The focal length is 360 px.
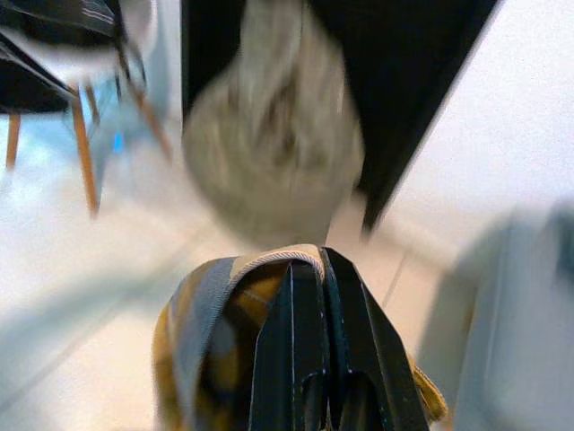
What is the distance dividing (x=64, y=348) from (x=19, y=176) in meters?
0.611

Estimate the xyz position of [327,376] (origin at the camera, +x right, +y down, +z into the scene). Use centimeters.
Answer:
(0.8, 3.1, 6.7)

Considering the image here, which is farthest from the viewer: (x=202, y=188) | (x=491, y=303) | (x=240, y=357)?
(x=202, y=188)

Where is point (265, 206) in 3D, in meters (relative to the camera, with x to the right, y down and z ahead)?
(-0.053, -0.010, 0.923)

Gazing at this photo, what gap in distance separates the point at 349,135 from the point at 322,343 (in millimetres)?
924

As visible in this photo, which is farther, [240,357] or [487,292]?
[487,292]

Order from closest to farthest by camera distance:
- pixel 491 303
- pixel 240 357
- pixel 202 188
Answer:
pixel 240 357 → pixel 491 303 → pixel 202 188

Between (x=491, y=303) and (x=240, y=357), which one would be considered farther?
(x=491, y=303)

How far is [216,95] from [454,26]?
618 mm

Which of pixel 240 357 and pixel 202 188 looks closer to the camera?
pixel 240 357

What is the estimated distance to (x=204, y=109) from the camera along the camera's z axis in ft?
3.361

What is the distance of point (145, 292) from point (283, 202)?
0.422 m

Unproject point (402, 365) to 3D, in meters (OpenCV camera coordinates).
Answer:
(0.022, 0.030, 0.069)

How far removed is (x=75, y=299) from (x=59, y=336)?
0.091 metres

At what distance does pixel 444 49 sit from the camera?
836 millimetres

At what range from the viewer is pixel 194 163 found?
1026 millimetres

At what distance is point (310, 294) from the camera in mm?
84

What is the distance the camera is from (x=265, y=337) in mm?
77

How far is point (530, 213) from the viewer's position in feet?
2.937

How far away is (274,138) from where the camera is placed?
2.929ft

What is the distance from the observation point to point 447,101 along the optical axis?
864mm

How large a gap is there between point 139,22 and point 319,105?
0.539 meters

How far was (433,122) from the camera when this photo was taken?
901mm
